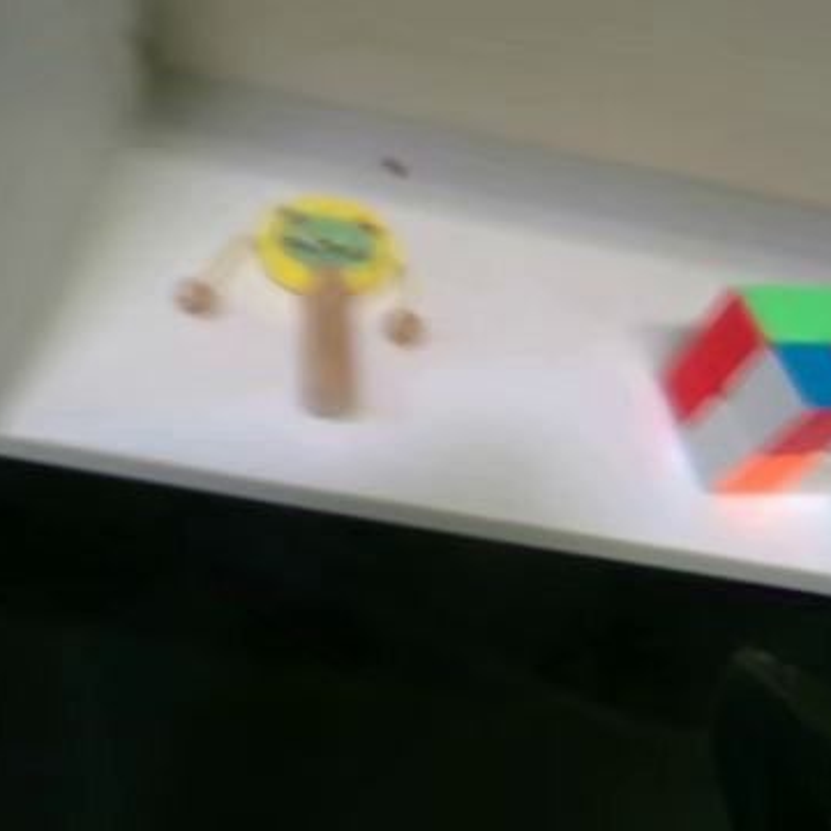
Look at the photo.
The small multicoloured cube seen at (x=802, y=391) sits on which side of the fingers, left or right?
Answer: right
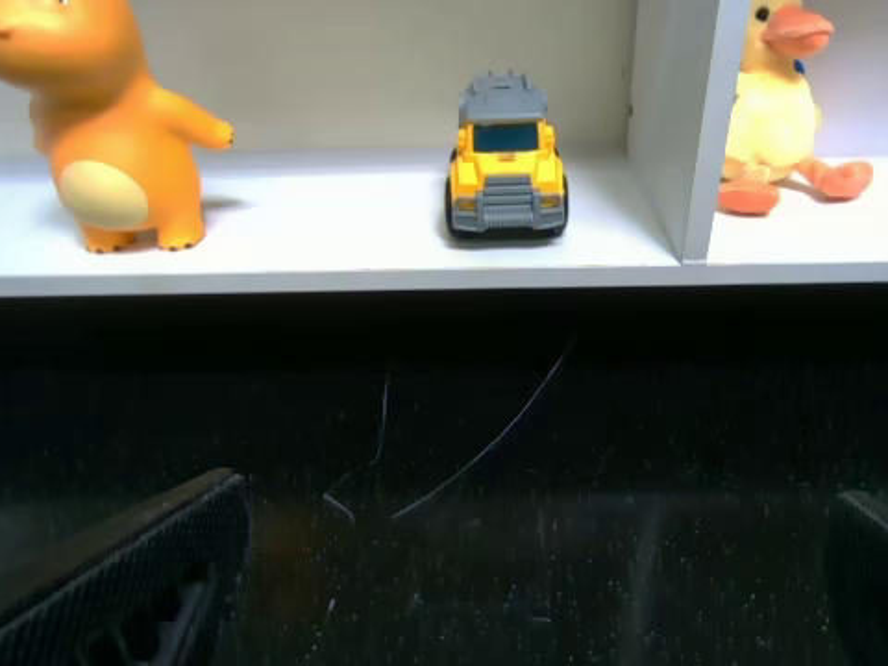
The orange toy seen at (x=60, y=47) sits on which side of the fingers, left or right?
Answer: left
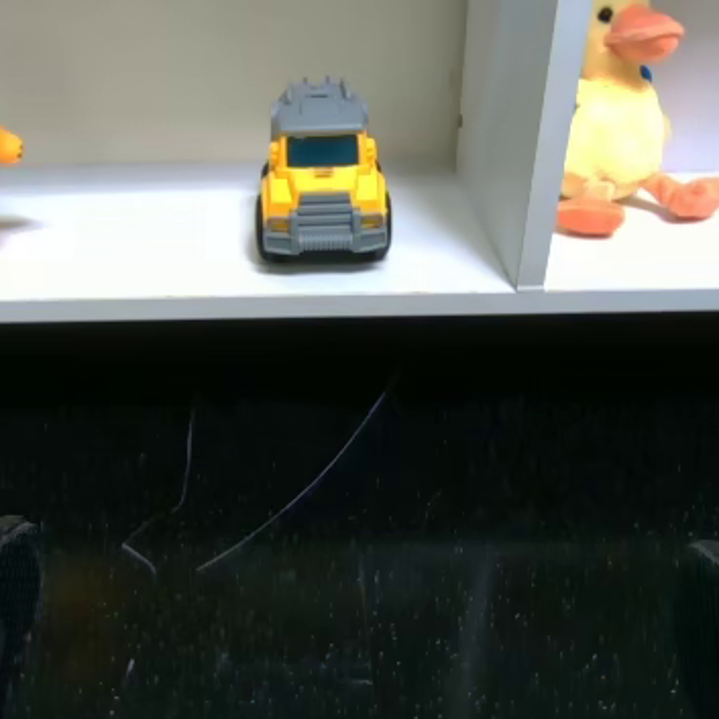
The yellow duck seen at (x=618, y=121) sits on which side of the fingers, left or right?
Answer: right
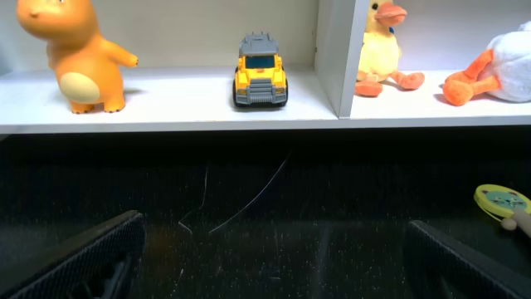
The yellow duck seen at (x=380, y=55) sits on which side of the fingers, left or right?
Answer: right
